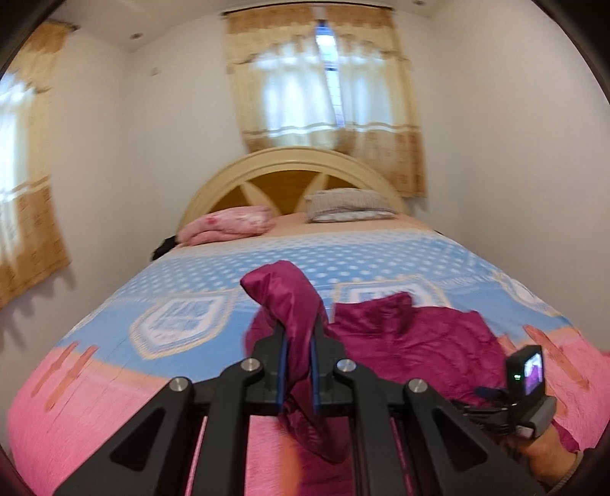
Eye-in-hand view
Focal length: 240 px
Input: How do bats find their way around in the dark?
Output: Many bats use echolocation, making high-pitched calls and listening for the echoes.
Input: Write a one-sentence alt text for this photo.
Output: A purple jacket lies on a colorful bed in a white-walled room with curtained windows, with black gripper arms in the foreground.
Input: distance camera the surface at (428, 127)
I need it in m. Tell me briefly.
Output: About 1.57 metres from the camera.
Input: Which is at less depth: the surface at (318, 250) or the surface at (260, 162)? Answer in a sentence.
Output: The nearer one is the surface at (318, 250).
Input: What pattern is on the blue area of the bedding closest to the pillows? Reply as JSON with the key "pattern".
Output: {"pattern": "white dots"}
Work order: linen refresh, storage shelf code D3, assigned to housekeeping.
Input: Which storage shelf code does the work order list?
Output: Shelf code D3
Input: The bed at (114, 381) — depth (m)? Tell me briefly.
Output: 0.34 metres.
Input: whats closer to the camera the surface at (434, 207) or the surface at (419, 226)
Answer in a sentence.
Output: The closer one is the surface at (419, 226).
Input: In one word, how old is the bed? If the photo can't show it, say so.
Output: Unknown
